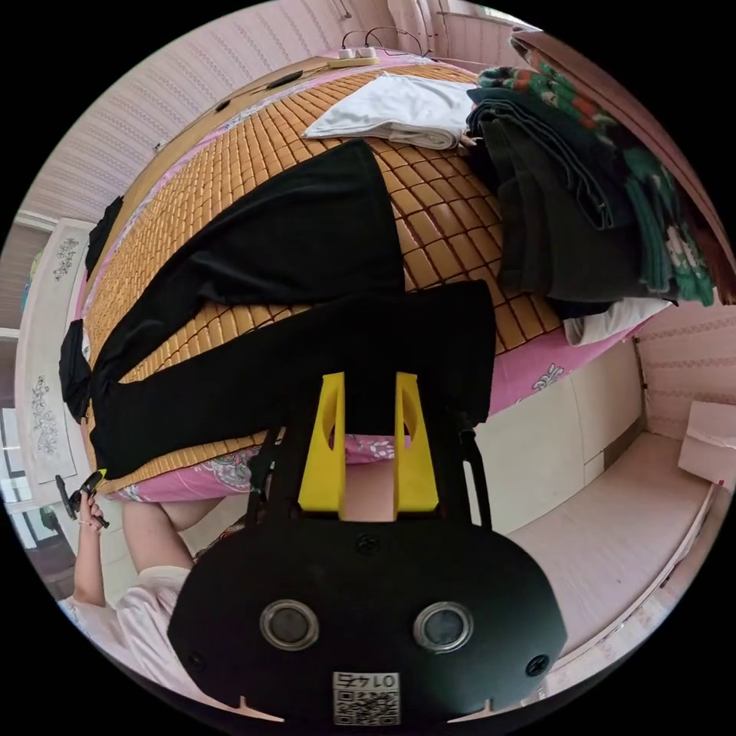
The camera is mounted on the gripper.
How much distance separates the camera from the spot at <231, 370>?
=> roughly 225mm
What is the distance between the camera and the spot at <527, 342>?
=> roughly 181mm
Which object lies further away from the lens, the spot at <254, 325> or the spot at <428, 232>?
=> the spot at <254, 325>
